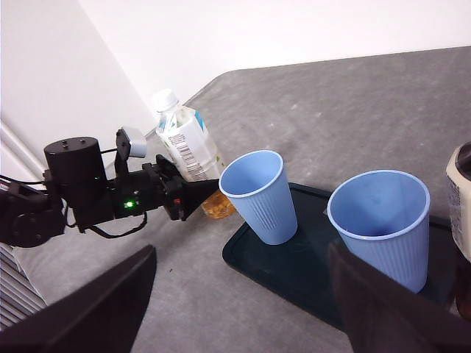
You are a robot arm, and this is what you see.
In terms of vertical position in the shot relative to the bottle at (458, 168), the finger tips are further down.
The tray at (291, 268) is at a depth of 38.5 cm.
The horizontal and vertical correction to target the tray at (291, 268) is 5.8 cm right and 16.8 cm down.
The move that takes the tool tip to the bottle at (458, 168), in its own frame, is 12.8 cm right, 0.4 cm up and 8.2 cm forward.
